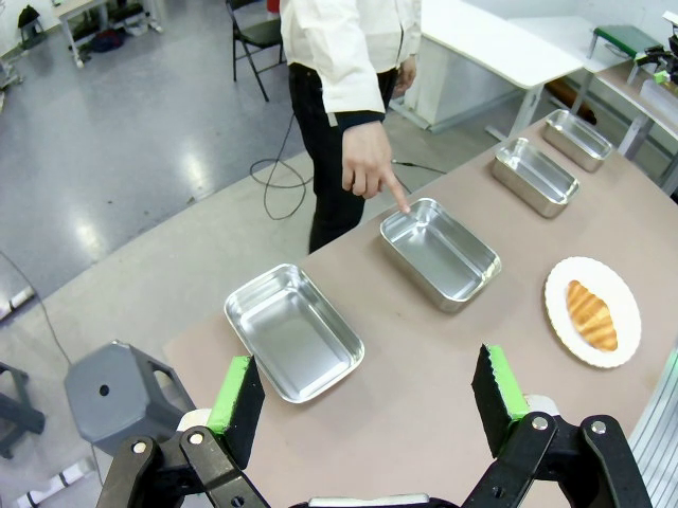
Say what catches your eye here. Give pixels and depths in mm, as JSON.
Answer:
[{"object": "container", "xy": [440, 254], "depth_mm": 645}, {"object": "grey stool", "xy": [119, 393], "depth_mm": 893}]

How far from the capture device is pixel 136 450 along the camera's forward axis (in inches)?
3.41

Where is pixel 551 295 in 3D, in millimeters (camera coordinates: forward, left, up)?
(592, -366, -62)

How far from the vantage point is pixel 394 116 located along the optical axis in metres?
2.358

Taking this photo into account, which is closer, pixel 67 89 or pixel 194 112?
pixel 194 112

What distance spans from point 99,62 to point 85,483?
3.721 meters

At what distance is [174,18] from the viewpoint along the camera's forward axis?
11.665 ft

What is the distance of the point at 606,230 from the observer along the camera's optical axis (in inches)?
27.65

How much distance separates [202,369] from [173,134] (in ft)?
7.052

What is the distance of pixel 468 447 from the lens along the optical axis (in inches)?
18.31

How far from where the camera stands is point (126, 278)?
1.630 metres

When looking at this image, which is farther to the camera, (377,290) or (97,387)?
(97,387)

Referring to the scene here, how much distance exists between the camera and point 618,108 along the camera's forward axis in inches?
102.59

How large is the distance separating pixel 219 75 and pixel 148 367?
241.7 cm

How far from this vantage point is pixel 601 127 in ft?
8.199

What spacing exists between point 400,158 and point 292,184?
2.102ft

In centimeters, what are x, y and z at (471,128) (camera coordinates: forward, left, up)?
(233.9, -87.8, 86.7)

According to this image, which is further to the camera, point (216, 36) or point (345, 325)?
point (216, 36)
